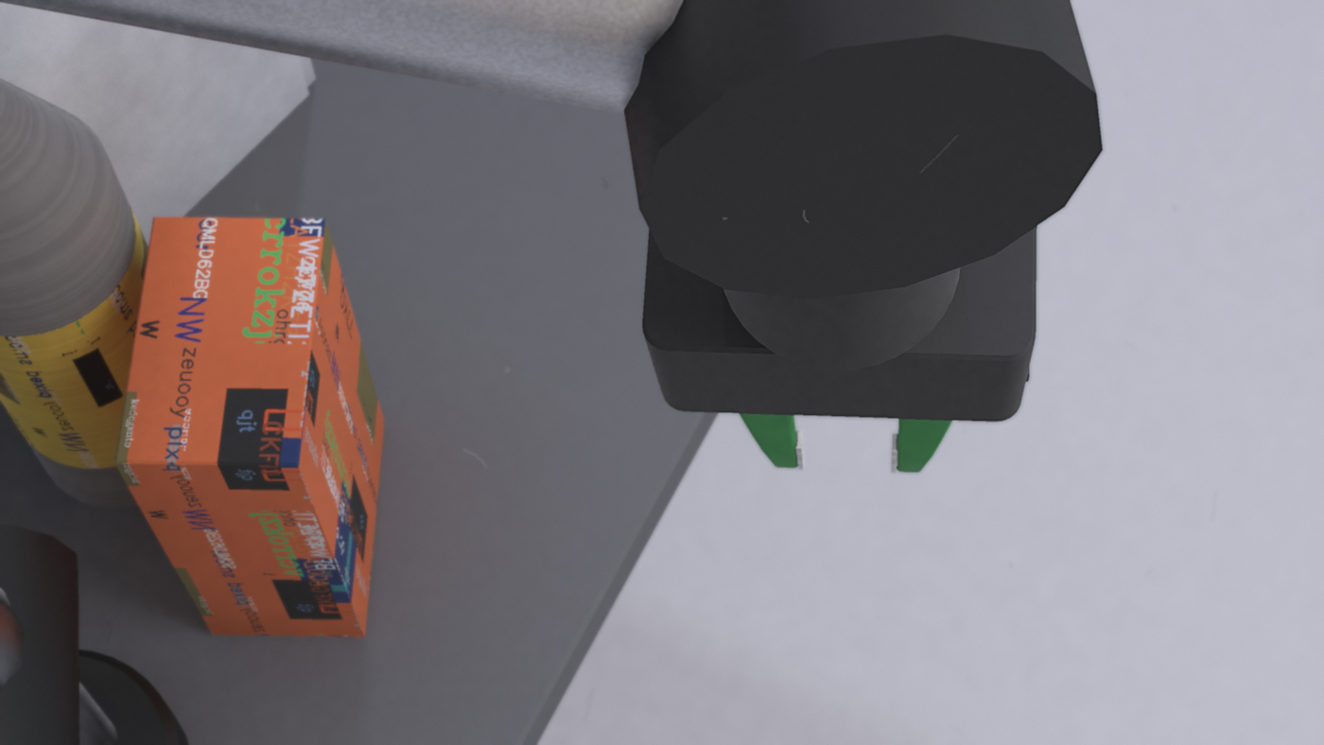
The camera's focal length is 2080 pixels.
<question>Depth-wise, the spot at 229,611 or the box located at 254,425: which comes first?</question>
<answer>the box located at 254,425</answer>
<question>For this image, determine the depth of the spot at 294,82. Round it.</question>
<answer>37 in</answer>
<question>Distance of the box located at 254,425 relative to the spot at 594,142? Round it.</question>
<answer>12 in</answer>
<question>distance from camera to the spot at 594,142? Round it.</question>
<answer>37 in</answer>
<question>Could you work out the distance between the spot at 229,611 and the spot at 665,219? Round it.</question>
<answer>21 in</answer>
